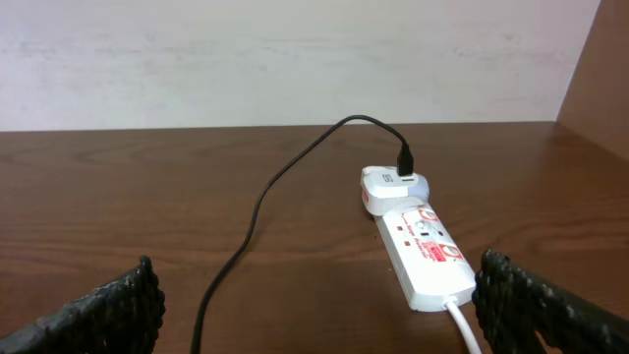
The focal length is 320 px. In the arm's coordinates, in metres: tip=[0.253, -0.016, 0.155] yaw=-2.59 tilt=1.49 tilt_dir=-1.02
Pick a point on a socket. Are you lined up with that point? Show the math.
Socket: at (426, 253)
Going straight down, the gripper lands: below the image
Gap right in the image: about 0.104 m
Gap up in the image: about 0.153 m
Image right, in the arm's axes = (cos(yaw), sin(yaw)) = (cos(-2.59), sin(-2.59)) = (-0.852, -0.524)
Image up, in the arm's axes = (-sin(yaw), cos(yaw)) = (0.524, -0.852)
Move = gap right * image right + gap up * image up = 0.104 * (-0.852, -0.524) + 0.153 * (0.524, -0.852) = (-0.008, -0.185) m
Goal = tip + move = (0.253, -0.016) + (-0.008, -0.185) = (0.245, -0.201) m
Length of the move = sqrt((-0.008)^2 + (-0.185)^2) = 0.185 m
Lined up (within 0.02 m)? 0.185 >= 0.02, so no
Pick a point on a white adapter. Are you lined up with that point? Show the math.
White adapter: at (390, 185)
Going straight down, the gripper lands: below the image
Gap right in the image: about 0.082 m
Gap up in the image: about 0.222 m
Image right, in the arm's axes = (cos(yaw), sin(yaw)) = (cos(-2.59), sin(-2.59)) = (-0.852, -0.524)
Image up, in the arm's axes = (-sin(yaw), cos(yaw)) = (0.524, -0.852)
Move = gap right * image right + gap up * image up = 0.082 * (-0.852, -0.524) + 0.222 * (0.524, -0.852) = (0.046, -0.232) m
Goal = tip + move = (0.253, -0.016) + (0.046, -0.232) = (0.299, -0.248) m
Length of the move = sqrt(0.046^2 + (-0.232)^2) = 0.237 m
Lined up (within 0.02 m)? 0.237 >= 0.02, so no
